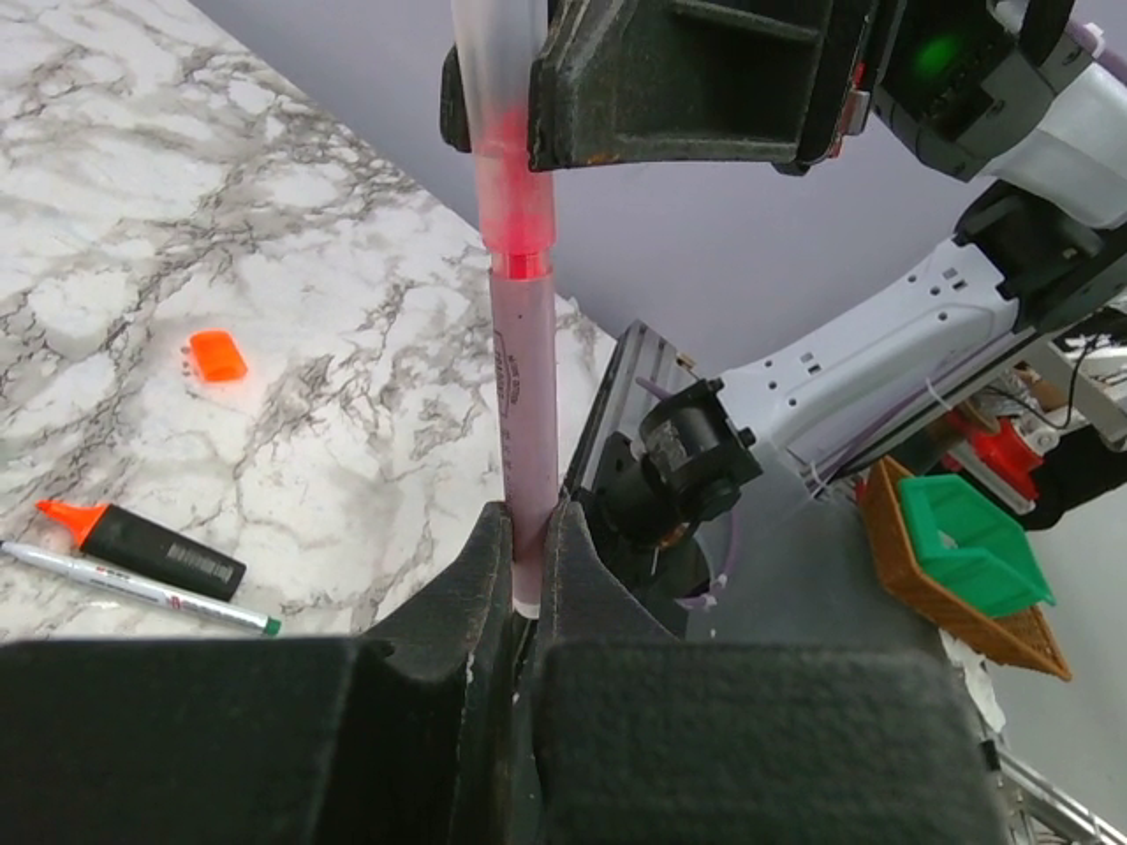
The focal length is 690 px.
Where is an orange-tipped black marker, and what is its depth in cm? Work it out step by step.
Position in the image: (115, 536)
Opposite edges: (129, 568), (148, 521)
Apparent span = √((148 − 129)² + (568 − 521)²) = 51 px
True span ≈ 2.4 cm
Depth = focal length × true span / apparent span = 690 × 2.4 / 51 = 32.5 cm
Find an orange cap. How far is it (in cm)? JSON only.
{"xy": [217, 356], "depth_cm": 44.2}
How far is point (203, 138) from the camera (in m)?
0.575
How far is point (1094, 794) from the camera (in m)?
0.794
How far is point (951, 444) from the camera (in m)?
1.062
